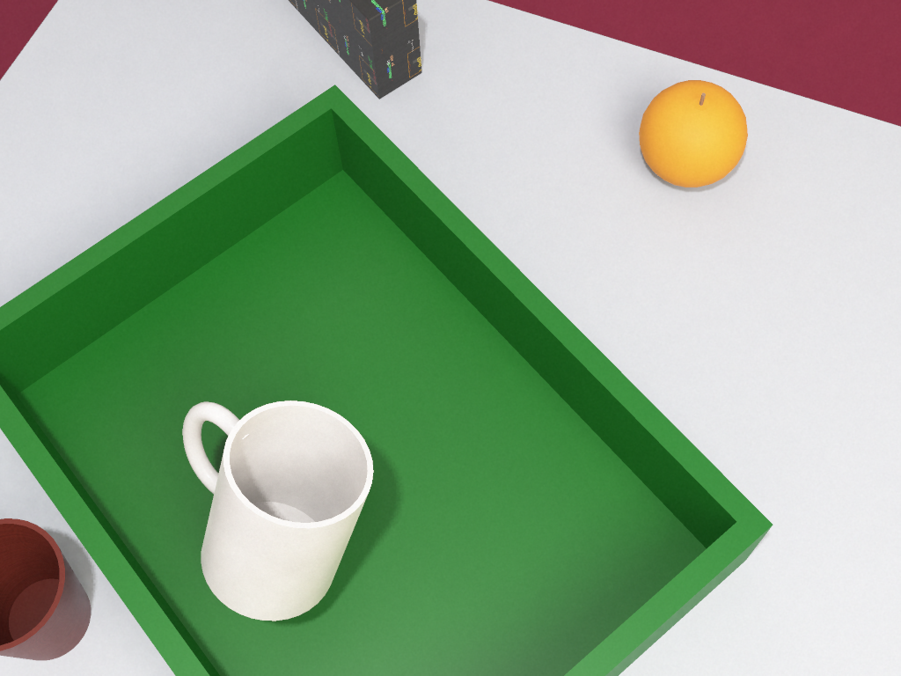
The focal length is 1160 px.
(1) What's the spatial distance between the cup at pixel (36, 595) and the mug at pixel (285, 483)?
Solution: 18.3 centimetres
